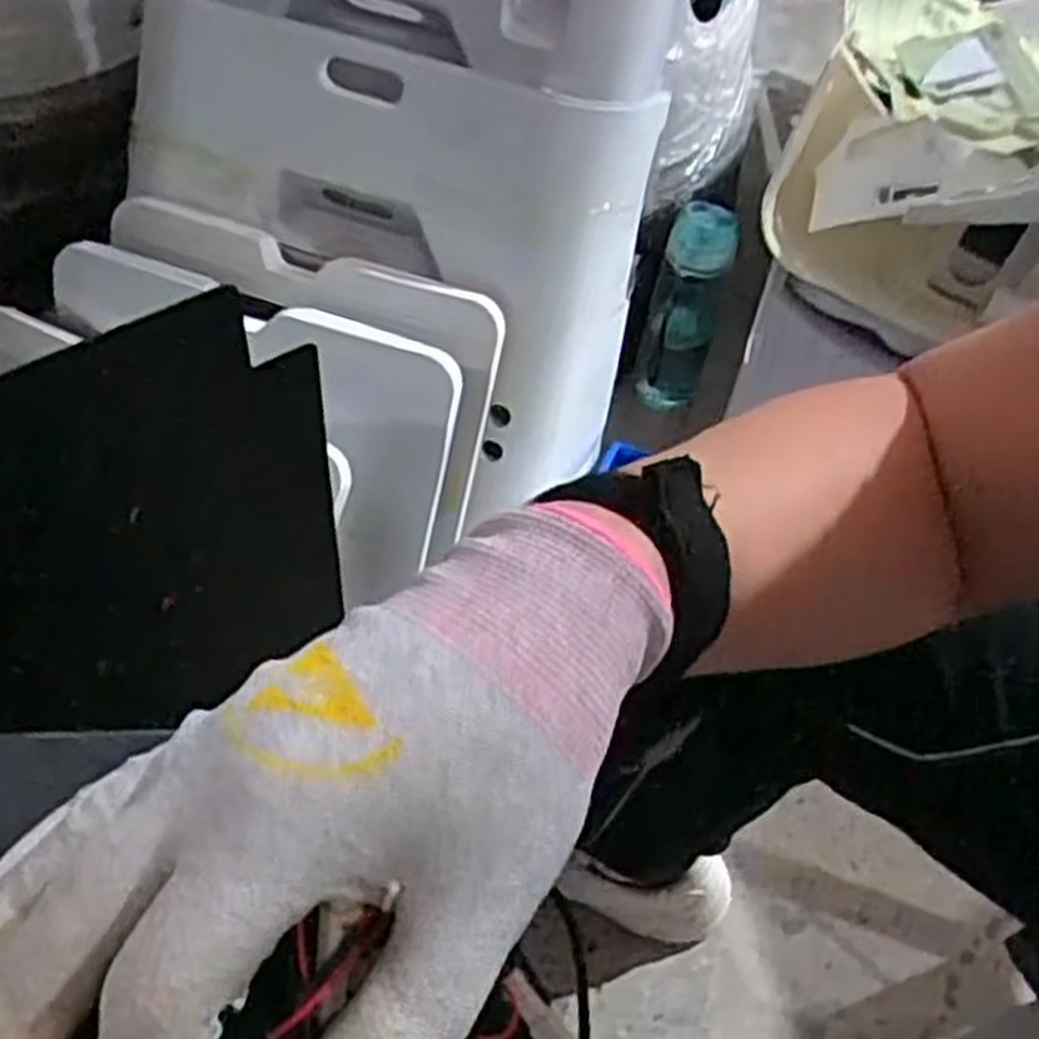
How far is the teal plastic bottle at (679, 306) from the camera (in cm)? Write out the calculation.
Edges: (713, 203), (657, 410)
True size ≈ 23.5 cm
Size in pixels = √((713 - 657)² + (410 - 203)²) = 214 px
Focal length ≈ 1040 px
Depth = focal length × true size / size in pixels = 1040 × 23.5 / 214 = 114.2 cm
